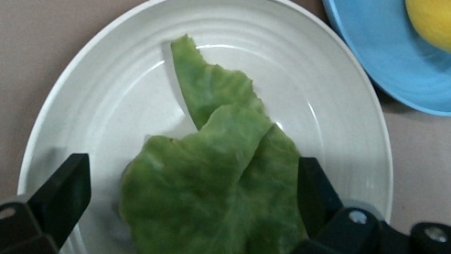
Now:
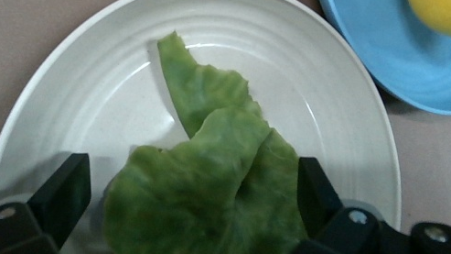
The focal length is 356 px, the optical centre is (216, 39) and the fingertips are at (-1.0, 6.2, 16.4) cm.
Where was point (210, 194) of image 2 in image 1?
[214, 181]
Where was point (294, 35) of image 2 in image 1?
[297, 38]
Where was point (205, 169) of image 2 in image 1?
[210, 158]
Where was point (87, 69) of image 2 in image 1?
[108, 66]
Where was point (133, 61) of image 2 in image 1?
[148, 60]
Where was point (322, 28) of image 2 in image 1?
[324, 33]
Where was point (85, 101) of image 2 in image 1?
[106, 94]
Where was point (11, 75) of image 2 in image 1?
[42, 70]
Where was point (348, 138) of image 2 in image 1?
[346, 134]
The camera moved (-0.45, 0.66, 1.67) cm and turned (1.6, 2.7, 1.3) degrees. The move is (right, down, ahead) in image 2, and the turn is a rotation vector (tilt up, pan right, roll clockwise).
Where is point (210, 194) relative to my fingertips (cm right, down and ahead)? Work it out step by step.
In image 1: (214, 181)
Lens distortion: small, but there's too little parallax to triangulate reliably
Depth by eye ≈ 15.4 cm
Right of the camera = (x - centre x) × depth / focal length = (210 - 216) × 15.4 / 356 = -0.3 cm
Down from the camera = (y - centre y) × depth / focal length = (194 - 39) × 15.4 / 356 = 6.7 cm
Offset = (right, down, depth) - fingertips = (-0.3, 6.7, 15.4) - (-1.0, 6.2, 16.4) = (0.7, 0.5, -1.0) cm
Between the fingers? yes
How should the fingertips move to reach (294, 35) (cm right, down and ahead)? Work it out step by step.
In image 1: (297, 38)
Lens distortion: small
Without the rotation = (297, 38) rotated by (-1.6, -2.7, -1.3) degrees = (280, 46)
Parallax in x = 280 - 294 = -14 px
Pixels from centre = 280 - 216 = 64 px
Depth = (focal length × move right - pixels from centre × move ahead) / parallax = (356 × (-0.45) - 64 × 1.67) / (-14) = (-160.2 - 106.88) / (-14) = -267.08 / (-14) = 19.1 cm
Right of the camera = (x - centre x) × depth / focal length = (294 - 216) × 19.1 / 356 = 4.2 cm
Down from the camera = (y - centre y) × depth / focal length = (35 - 39) × 19.1 / 356 = -0.2 cm
Offset = (right, down, depth) - fingertips = (4.2, -0.2, 19.1) - (-1.0, 6.2, 16.4) = (5.2, -6.4, 2.7) cm
Between the fingers? no
